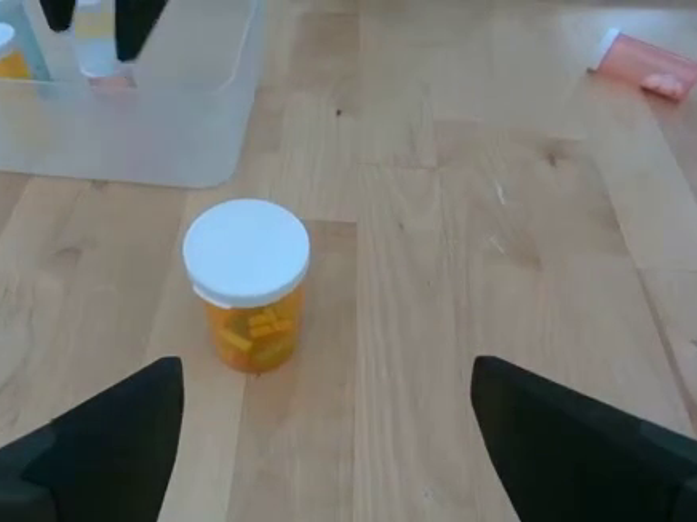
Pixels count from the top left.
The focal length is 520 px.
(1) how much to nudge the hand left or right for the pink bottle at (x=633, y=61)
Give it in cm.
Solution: Right by 21.5 centimeters.
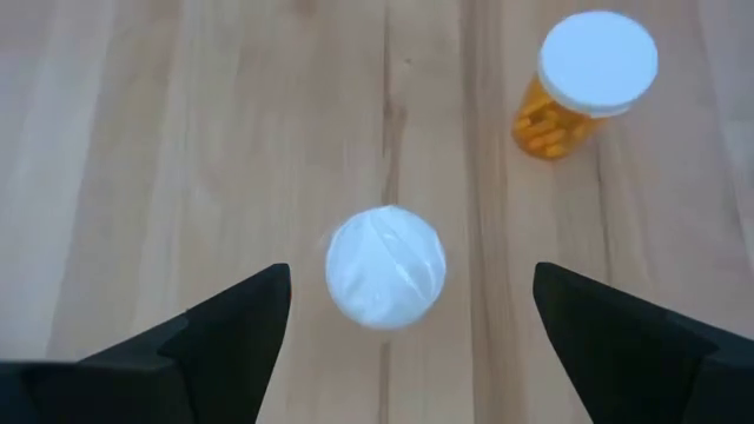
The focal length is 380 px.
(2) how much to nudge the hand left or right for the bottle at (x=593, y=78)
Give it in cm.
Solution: Right by 7.5 centimeters.
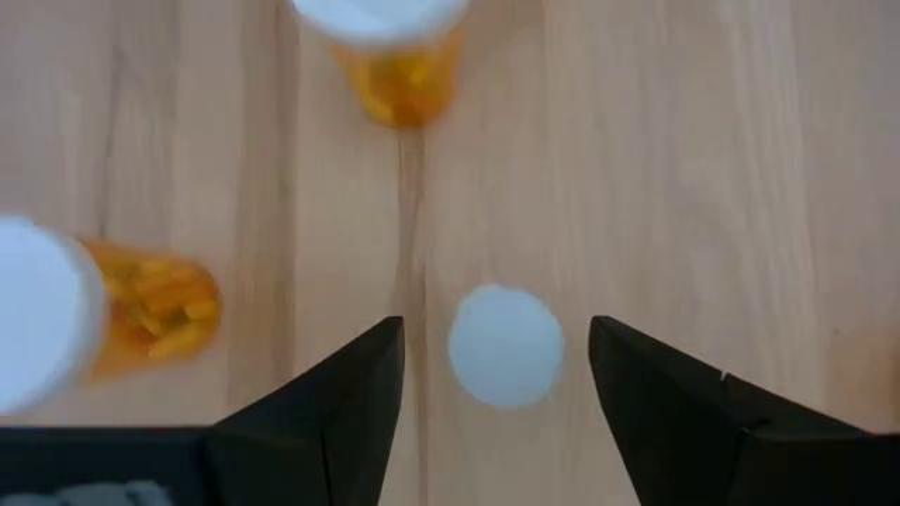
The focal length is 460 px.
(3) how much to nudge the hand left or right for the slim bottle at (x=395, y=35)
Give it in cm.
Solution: Left by 2.4 centimeters.
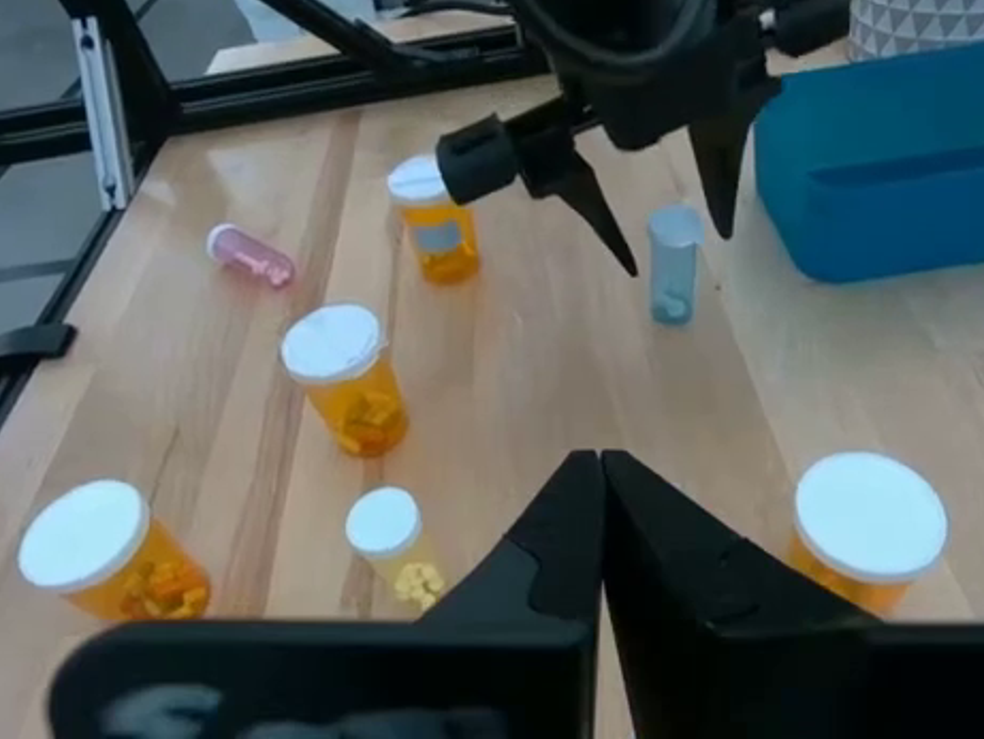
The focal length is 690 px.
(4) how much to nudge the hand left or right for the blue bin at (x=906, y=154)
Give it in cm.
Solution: Right by 23.4 centimeters.
